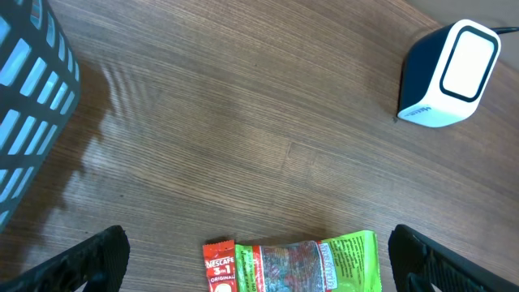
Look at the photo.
Query: Determine, in the wrist camera frame, whether the TCP must shift up or down to point straight at the snack bag at <328, 264>.
Result: Down
Query: Side offset from my fingertips to the snack bag at <328, 264>? [mm] Roughly is fine. Write numbers in words.
Result: Right by seventy-five millimetres
Query: What's the z-distance of the snack bag at <328, 264> from the camera? [mm] Roughly is fine. Write numbers in words.
Result: Two hundred eighty-six millimetres
